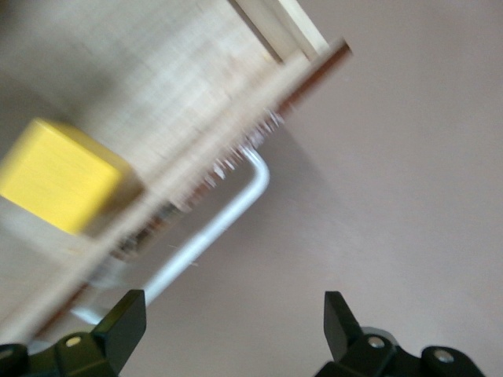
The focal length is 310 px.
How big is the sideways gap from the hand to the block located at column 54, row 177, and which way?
0.10 meters left

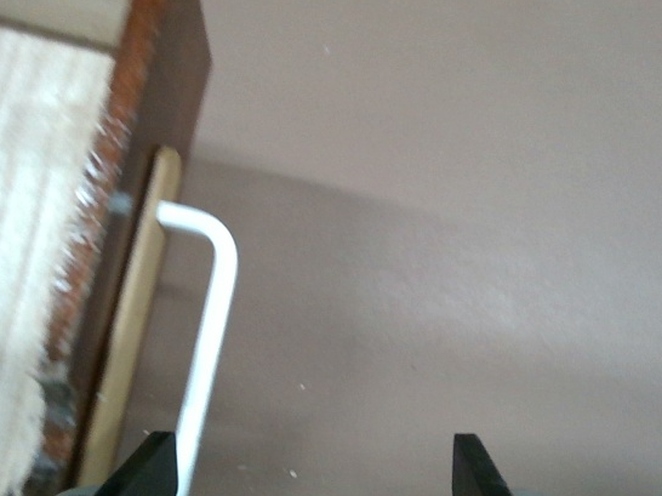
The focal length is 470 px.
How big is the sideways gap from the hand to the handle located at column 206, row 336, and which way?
0.04 meters left

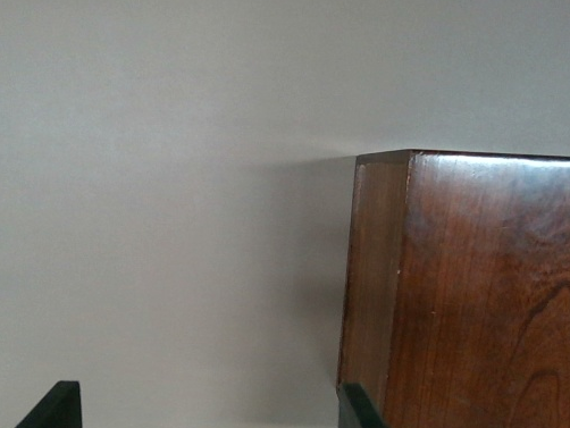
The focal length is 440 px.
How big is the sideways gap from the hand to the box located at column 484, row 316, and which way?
0.25 meters right

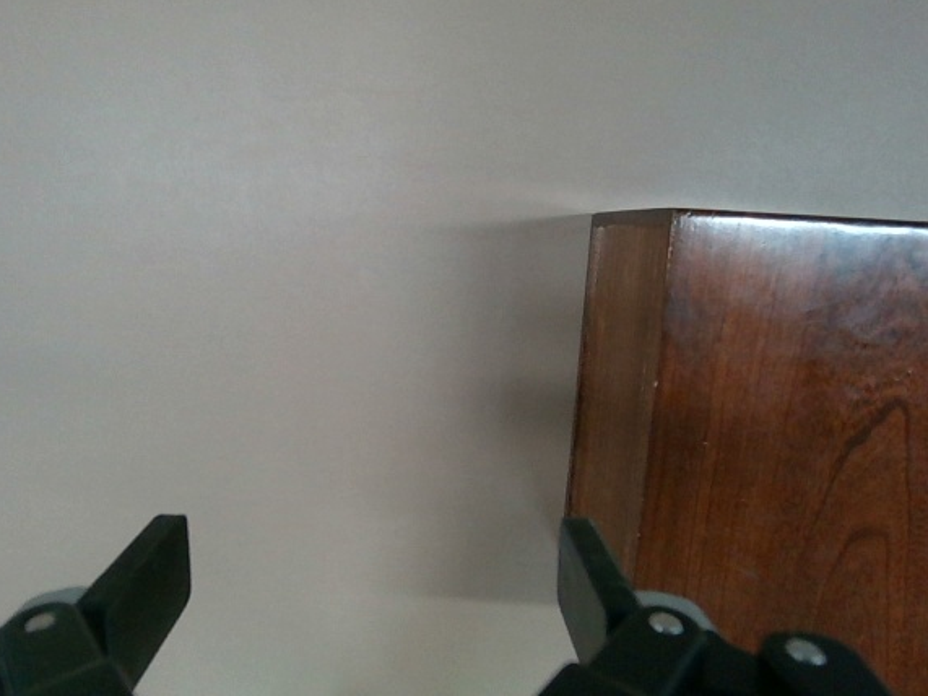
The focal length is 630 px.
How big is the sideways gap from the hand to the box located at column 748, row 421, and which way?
0.23 meters right

